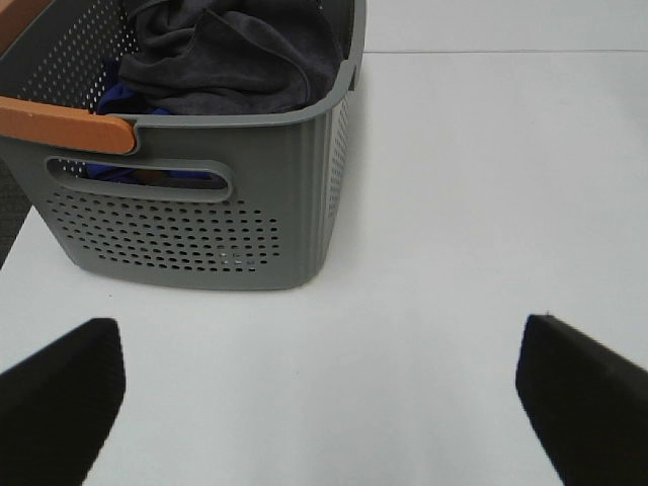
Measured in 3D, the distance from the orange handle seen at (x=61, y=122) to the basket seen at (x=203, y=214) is 103 mm.
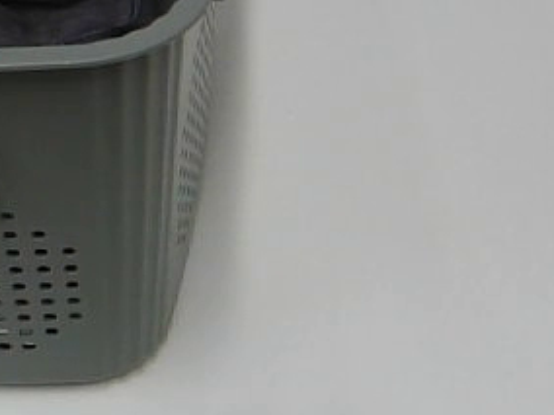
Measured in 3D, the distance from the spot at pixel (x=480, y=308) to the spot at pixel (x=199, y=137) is 159 mm.
